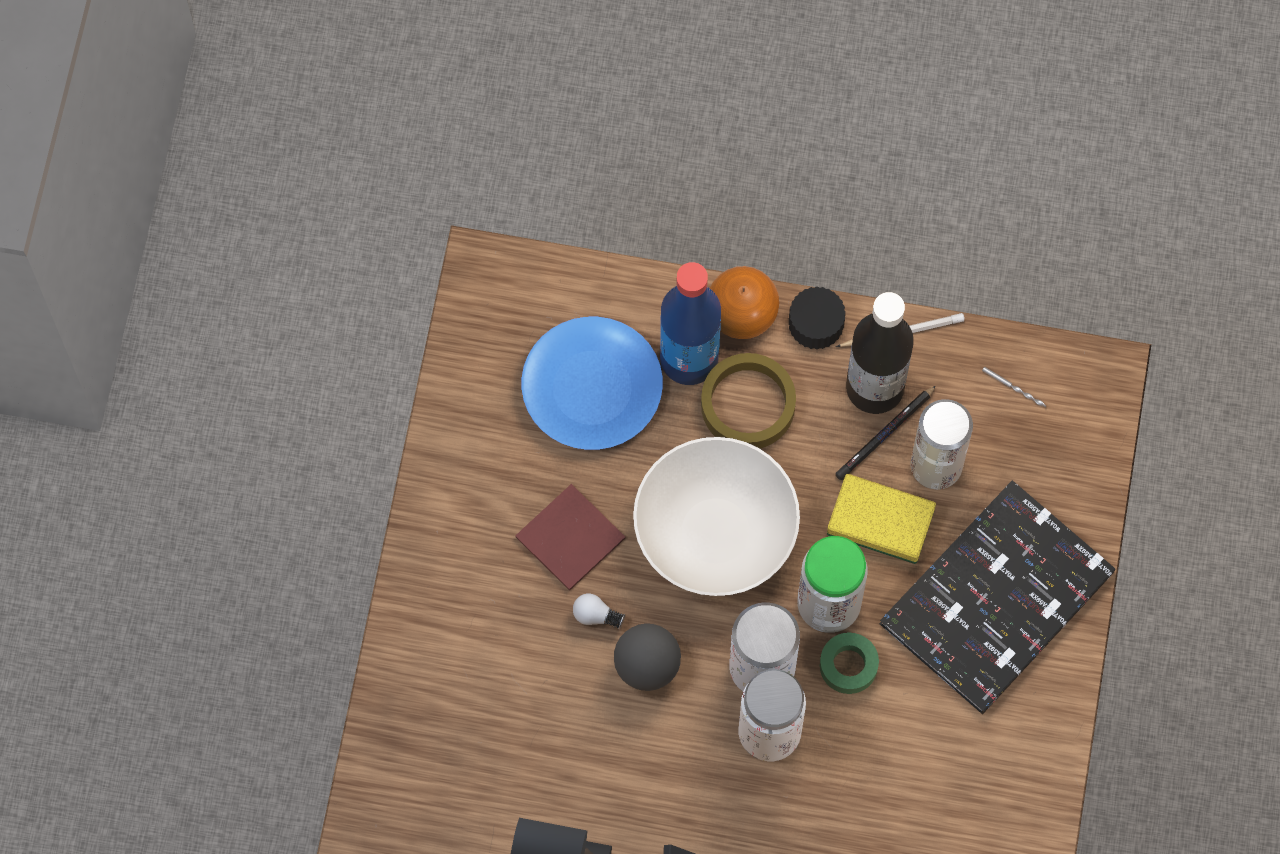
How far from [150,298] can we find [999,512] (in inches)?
56.25

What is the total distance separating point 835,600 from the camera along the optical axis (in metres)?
3.693

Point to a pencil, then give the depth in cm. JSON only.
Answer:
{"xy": [884, 433], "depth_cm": 386.2}

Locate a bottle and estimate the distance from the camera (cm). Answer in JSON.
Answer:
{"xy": [690, 327], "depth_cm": 374.5}

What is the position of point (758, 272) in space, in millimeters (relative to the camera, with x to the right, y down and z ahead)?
(121, -157, 3867)

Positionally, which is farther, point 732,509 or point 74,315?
point 74,315

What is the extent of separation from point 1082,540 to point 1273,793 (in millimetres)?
930

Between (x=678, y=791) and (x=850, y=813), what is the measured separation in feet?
0.561

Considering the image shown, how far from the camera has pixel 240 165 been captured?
4.893m

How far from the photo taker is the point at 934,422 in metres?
3.734

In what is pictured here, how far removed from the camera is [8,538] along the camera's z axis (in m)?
4.732

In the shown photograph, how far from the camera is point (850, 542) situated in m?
3.692

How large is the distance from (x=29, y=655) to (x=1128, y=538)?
136.9cm

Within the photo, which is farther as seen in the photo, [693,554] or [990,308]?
[990,308]

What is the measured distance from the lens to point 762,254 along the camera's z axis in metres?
4.853

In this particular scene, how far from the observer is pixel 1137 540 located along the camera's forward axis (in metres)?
4.730

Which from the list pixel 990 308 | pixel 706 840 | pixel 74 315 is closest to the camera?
pixel 706 840

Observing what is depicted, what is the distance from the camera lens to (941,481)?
3.823 meters

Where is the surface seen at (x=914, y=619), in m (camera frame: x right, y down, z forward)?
(0.274, 0.192, 3.795)
